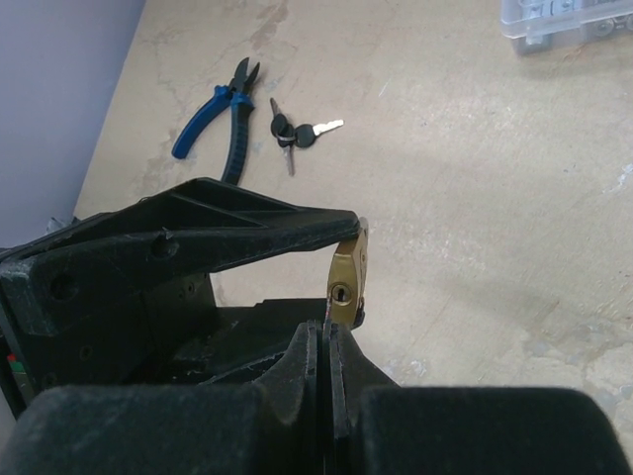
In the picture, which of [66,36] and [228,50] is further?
[66,36]

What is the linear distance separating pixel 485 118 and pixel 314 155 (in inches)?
6.38

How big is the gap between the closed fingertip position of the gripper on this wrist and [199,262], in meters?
0.049

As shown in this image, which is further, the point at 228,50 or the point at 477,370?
the point at 228,50

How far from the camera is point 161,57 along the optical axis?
1.982 ft

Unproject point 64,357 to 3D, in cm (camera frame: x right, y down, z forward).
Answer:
(-8.1, 3.9, 14.0)

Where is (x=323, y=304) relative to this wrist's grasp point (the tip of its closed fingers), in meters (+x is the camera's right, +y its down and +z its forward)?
(0.000, 0.003, 0.052)

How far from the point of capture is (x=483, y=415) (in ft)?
0.106

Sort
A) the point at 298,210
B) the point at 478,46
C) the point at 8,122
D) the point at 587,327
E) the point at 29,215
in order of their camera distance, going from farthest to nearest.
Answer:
the point at 29,215
the point at 8,122
the point at 478,46
the point at 587,327
the point at 298,210

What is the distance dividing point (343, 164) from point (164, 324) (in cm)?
25.5

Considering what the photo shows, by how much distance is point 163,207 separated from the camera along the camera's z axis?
7.10 inches

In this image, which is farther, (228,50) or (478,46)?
(228,50)

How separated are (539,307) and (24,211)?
2.309 feet

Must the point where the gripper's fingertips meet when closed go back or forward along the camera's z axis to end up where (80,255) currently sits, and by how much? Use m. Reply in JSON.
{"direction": "back", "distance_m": 0.018}

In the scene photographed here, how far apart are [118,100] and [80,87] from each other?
58 mm

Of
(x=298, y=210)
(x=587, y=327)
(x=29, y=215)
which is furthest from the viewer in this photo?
(x=29, y=215)

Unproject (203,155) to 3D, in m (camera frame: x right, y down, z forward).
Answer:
(-0.134, -0.097, 0.517)

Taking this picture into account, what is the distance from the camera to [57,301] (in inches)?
4.88

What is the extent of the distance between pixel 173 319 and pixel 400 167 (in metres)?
0.240

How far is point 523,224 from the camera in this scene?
0.988 feet

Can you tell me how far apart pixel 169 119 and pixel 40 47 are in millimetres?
219

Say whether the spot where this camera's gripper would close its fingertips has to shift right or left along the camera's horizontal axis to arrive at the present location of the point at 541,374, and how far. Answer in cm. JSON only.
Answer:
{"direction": "right", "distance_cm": 14.7}

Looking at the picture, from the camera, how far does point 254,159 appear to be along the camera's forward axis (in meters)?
0.466

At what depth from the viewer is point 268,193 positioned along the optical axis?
446mm

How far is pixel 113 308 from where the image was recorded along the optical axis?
0.519 ft

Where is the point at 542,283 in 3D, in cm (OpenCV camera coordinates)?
(15.5, 3.2, 28.8)

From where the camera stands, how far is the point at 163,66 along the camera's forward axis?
598 millimetres
